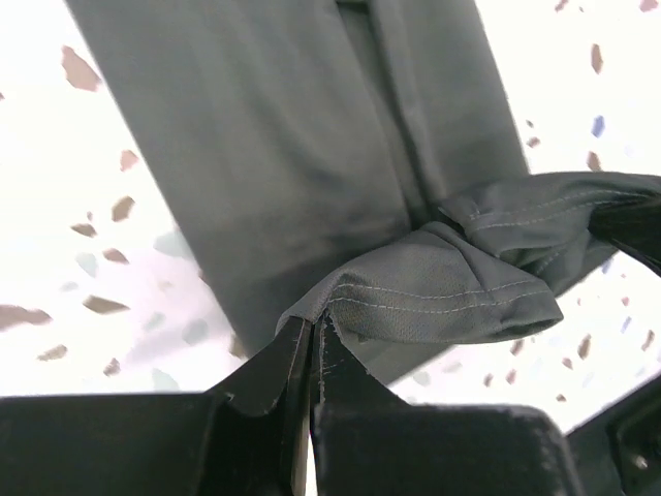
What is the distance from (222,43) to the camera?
19.5cm

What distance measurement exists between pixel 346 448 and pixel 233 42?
8.24 inches

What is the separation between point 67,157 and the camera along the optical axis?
180 millimetres

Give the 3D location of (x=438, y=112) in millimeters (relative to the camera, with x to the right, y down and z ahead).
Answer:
(59, -82, 235)

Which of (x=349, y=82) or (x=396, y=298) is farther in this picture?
(x=349, y=82)

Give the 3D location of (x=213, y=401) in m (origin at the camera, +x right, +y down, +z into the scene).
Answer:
(-0.011, 0.014, 0.036)

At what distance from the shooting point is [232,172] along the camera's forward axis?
0.672 ft

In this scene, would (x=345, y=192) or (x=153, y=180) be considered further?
(x=345, y=192)

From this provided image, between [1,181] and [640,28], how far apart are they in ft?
1.32

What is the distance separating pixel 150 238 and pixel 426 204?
15.3cm

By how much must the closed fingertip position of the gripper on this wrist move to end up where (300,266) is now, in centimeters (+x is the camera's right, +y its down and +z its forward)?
(-1.2, -1.6, 7.3)

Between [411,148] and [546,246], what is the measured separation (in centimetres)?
9.2

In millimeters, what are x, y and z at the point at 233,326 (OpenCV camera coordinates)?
(-55, 40, 215)

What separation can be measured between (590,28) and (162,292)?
1.048 feet

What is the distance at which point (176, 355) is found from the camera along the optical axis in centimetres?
20.7

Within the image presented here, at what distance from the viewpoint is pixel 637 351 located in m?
0.33

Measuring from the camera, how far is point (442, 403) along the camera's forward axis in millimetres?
34

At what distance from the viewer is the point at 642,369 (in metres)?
0.34

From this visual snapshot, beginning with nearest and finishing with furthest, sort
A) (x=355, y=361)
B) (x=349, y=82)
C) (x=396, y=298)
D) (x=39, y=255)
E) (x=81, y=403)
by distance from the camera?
(x=81, y=403) < (x=355, y=361) < (x=396, y=298) < (x=39, y=255) < (x=349, y=82)

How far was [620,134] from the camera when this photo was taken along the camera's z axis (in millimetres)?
293

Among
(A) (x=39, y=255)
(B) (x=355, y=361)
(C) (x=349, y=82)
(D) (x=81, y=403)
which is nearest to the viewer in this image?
(D) (x=81, y=403)

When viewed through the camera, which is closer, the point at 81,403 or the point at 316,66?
the point at 81,403

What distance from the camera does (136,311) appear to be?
0.20 m

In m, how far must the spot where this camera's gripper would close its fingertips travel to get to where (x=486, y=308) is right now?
0.07

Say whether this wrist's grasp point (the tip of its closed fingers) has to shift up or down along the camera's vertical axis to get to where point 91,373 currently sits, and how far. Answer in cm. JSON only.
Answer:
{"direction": "down", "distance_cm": 3.5}

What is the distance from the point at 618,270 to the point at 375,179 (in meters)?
0.22

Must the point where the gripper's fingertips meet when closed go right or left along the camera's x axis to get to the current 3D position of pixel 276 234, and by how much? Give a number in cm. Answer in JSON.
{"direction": "left", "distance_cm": 2.4}
